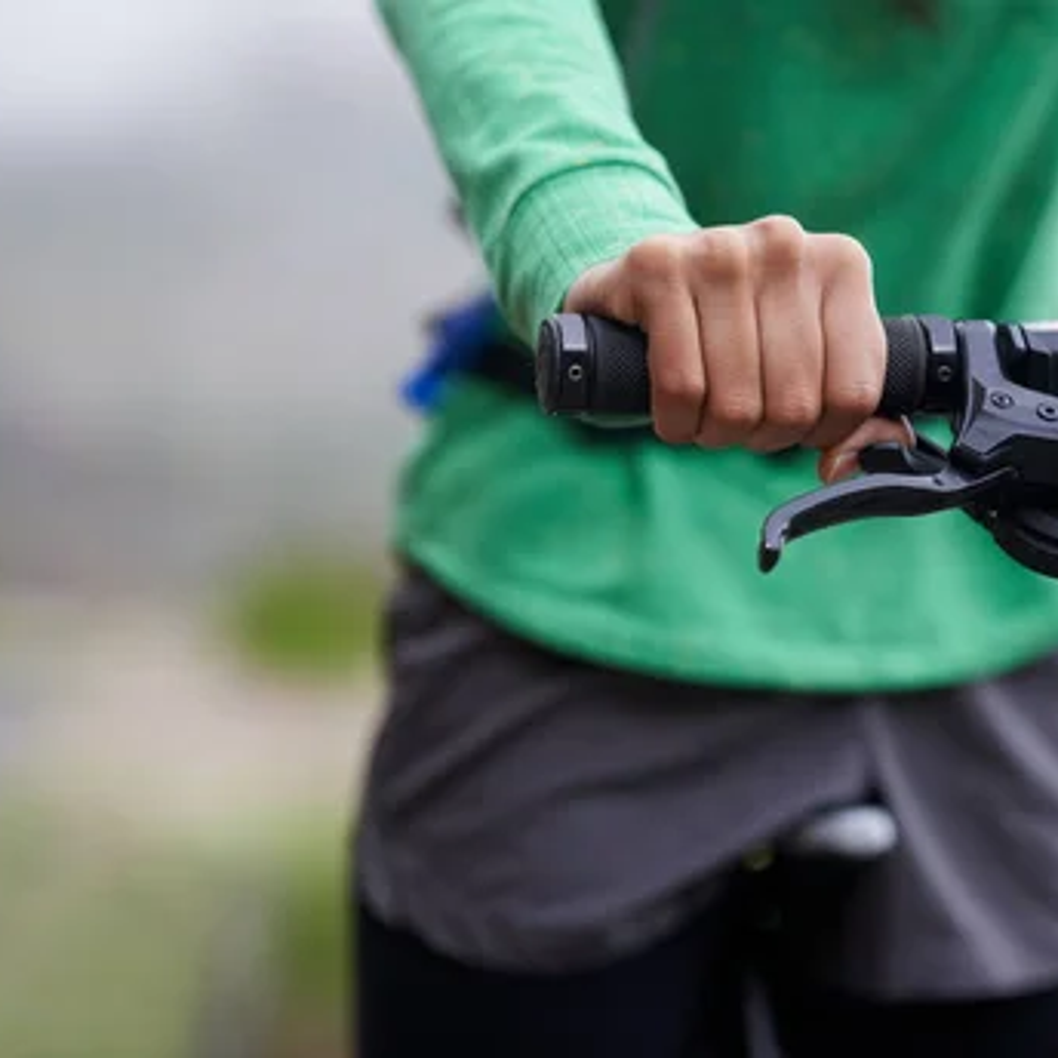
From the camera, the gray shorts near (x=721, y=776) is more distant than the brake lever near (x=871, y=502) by 0.48 m.
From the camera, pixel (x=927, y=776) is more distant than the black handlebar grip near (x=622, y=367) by 0.51 m.
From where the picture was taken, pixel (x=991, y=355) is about 1.01 m away.
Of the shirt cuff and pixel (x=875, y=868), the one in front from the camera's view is the shirt cuff.
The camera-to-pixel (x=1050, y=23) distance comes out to 1.39 m.
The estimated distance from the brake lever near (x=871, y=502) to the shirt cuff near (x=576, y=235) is 0.19 m.
